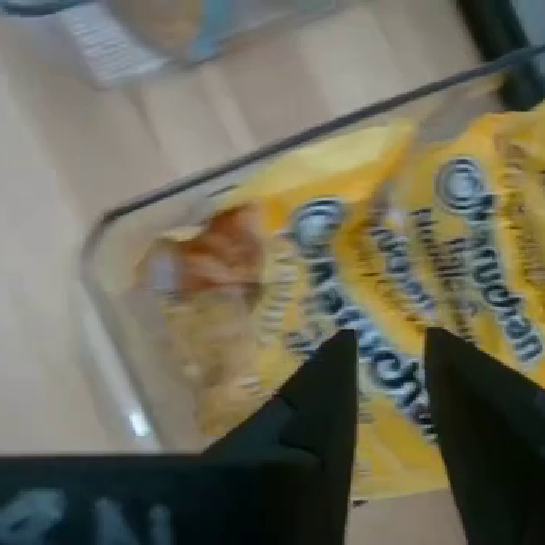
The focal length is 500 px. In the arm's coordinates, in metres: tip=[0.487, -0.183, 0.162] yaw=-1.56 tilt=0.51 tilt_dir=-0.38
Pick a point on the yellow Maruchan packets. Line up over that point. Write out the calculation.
Yellow Maruchan packets: at (470, 303)
Where the gripper would land: (304, 338)
Error right in the picture: about 0.060 m
Error up in the picture: about 0.016 m
Picture right, in the arm's axes = (cos(yaw), sin(yaw)) = (cos(-1.56), sin(-1.56)) = (0.011, -1.000)
Picture up, in the arm's axes = (-sin(yaw), cos(yaw)) = (1.000, 0.011)
Move = error right * picture right + error up * picture up = 0.060 * (0.011, -1.000) + 0.016 * (1.000, 0.011) = (0.017, -0.060) m
Goal = tip + move = (0.487, -0.183) + (0.017, -0.060) = (0.504, -0.243) m
Distance to move = sqrt(0.017^2 + (-0.060)^2) = 0.062 m
Lined up to begin with (within 0.02 m)? 0.062 >= 0.02, so no
